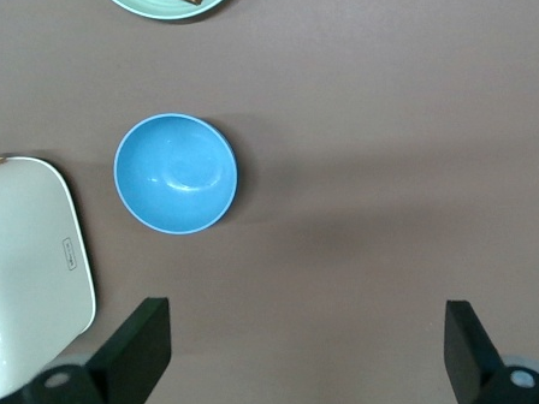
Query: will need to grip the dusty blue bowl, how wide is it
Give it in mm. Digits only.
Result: 133
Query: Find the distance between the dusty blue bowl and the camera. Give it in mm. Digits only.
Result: 545
